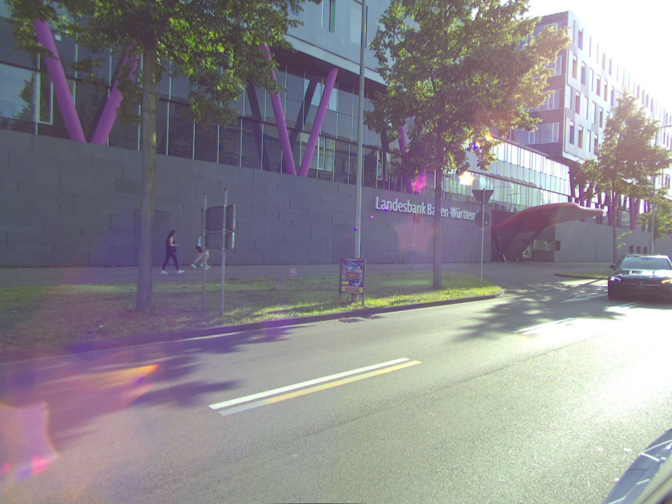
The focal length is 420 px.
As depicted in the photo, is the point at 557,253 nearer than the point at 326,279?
No

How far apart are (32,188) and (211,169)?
24.3 feet

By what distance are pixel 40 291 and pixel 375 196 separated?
20800 millimetres

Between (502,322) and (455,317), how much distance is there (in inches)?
37.1

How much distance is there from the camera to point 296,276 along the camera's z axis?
52.2 feet

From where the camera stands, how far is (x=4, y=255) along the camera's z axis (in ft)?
48.7

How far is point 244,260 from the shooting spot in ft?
70.5

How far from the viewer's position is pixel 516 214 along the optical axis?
3897cm

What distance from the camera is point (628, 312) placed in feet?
34.7

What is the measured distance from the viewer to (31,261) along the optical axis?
15.4 m

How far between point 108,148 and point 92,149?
626 millimetres

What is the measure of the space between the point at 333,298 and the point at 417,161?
19.2ft

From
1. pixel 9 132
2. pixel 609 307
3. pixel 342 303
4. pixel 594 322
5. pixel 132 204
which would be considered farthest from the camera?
pixel 132 204

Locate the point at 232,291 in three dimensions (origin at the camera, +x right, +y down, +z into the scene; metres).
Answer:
(-3.00, 1.09, 11.90)

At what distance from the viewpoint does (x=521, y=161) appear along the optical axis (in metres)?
43.2

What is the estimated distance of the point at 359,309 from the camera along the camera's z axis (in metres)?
9.52

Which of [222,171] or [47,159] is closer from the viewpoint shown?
[47,159]

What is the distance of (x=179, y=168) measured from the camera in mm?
19056

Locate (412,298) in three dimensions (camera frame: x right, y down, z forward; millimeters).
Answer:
(2145, 1263, 11856)

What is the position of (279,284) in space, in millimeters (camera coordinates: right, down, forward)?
(-1907, 1051, 13913)

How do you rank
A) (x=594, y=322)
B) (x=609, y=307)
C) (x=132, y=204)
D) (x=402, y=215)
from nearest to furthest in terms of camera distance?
(x=594, y=322)
(x=609, y=307)
(x=132, y=204)
(x=402, y=215)

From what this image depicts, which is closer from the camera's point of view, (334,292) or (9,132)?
(334,292)

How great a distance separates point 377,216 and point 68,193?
1799 centimetres
